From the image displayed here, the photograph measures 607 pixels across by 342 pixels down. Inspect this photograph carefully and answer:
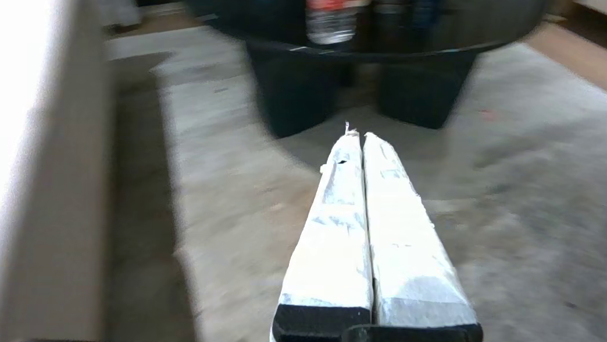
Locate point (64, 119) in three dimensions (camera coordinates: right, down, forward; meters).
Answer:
(-0.399, -0.087, 0.647)

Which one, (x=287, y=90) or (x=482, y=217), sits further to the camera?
(x=287, y=90)

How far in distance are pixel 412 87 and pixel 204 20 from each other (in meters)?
0.639

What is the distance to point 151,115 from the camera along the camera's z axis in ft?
4.192

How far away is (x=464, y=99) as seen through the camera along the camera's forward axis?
1.298 meters

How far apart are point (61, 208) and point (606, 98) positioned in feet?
5.401

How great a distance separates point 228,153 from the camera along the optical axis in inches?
44.16

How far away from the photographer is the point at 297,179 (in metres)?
1.024

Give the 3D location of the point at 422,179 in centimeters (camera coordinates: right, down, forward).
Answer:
(32.3, 2.4, 99.9)

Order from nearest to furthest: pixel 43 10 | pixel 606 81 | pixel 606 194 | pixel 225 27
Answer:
pixel 225 27
pixel 43 10
pixel 606 194
pixel 606 81

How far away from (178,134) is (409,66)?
0.736 meters

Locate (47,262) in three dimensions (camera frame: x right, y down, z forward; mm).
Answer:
(-309, 110, 470)

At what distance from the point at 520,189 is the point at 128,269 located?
0.979m

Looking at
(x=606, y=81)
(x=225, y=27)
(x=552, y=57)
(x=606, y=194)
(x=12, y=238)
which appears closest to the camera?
(x=12, y=238)

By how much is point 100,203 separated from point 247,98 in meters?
0.699

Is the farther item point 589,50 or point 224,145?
point 589,50

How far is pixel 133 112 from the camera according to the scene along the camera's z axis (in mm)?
1291

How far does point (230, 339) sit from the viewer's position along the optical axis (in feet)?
2.377

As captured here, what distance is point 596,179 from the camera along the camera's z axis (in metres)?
0.974

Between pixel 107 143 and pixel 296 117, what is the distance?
50.6cm

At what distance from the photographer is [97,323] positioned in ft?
1.946

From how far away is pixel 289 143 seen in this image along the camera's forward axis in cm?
114.6

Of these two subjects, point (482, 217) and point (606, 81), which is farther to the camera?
point (606, 81)
